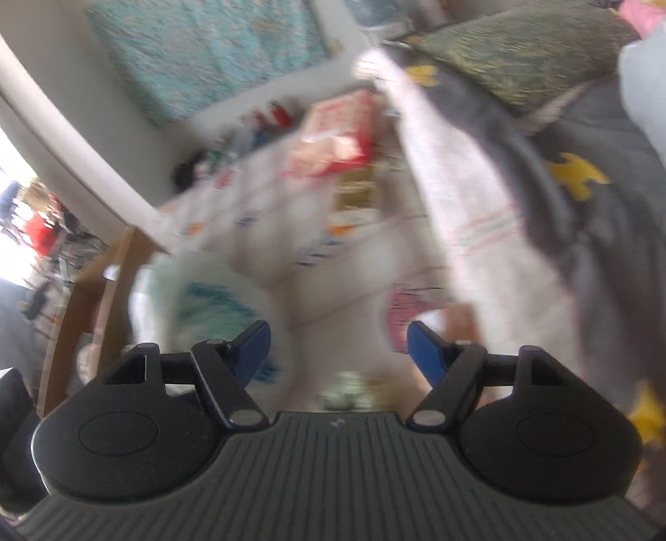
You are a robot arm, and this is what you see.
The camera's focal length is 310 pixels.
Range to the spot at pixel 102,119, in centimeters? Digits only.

128

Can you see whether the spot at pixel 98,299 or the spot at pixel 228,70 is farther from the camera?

spot at pixel 228,70

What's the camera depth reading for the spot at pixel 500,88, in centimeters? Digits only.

33

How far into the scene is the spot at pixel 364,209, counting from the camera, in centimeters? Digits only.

36

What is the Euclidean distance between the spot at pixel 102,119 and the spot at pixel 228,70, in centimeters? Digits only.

81

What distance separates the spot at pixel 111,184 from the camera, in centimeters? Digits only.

140

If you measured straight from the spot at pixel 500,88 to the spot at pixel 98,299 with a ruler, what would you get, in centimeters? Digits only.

87

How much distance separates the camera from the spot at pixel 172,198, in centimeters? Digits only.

174

